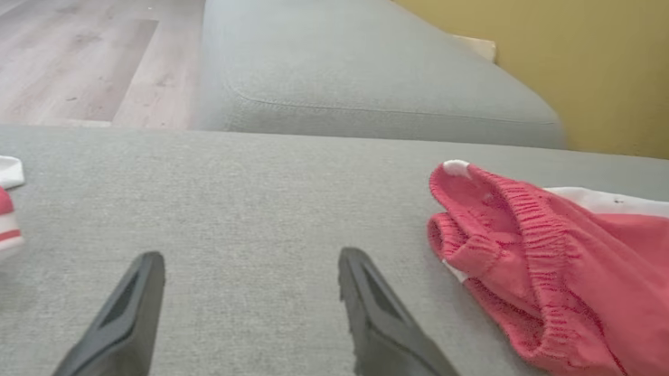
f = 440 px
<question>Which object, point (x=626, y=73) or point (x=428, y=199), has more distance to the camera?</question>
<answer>point (x=626, y=73)</answer>
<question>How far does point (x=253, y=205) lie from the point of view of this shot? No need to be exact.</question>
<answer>12 in</answer>
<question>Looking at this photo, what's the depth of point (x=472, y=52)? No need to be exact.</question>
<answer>38 in</answer>
